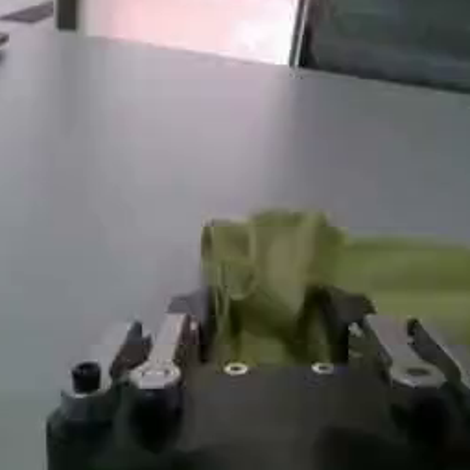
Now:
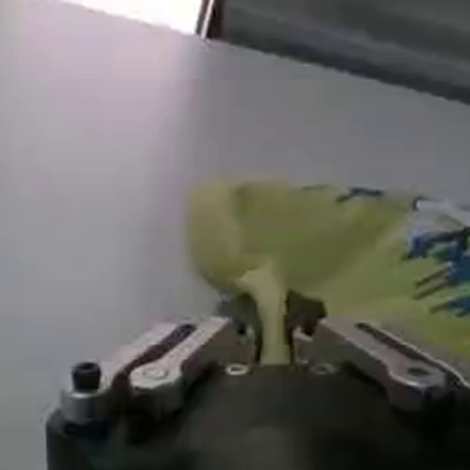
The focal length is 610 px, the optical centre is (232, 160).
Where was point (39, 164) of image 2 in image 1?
[158, 173]
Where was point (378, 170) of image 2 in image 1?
[465, 169]
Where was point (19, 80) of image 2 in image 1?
[135, 111]
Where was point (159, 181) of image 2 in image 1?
[260, 183]
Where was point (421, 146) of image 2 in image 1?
out of view
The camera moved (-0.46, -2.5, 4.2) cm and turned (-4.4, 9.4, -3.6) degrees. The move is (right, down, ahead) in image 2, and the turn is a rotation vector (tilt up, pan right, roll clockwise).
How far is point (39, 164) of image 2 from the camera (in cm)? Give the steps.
Same point in image 1: (158, 173)
Lens distortion: small
With the camera's turn undone = (158, 173) rotated by (4.4, -9.4, 3.6) degrees = (54, 118)
Disparity in y = 118 - 164 = -46 px
Pixels from centre = 118 - 160 = -42 px
Depth = (focal length × move down - pixels from centre × move ahead) / disparity = (610 × (-2.5) - (-42) × 4.2) / (-46) = (-1525 - (-176.4)) / (-46) = -1348.6 / (-46) = 29.3 cm
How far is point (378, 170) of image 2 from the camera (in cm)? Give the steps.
Same point in image 1: (465, 169)
Lens distortion: small
With the camera's turn undone = (465, 169) rotated by (4.4, -9.4, 3.6) degrees = (357, 134)
Disparity in y = 134 - 170 = -36 px
Pixels from centre = 134 - 160 = -26 px
Depth = (focal length × move down - pixels from centre × move ahead) / disparity = (610 × (-2.5) - (-26) × 4.2) / (-36) = (-1525 - (-109.2)) / (-36) = -1415.8 / (-36) = 39.3 cm
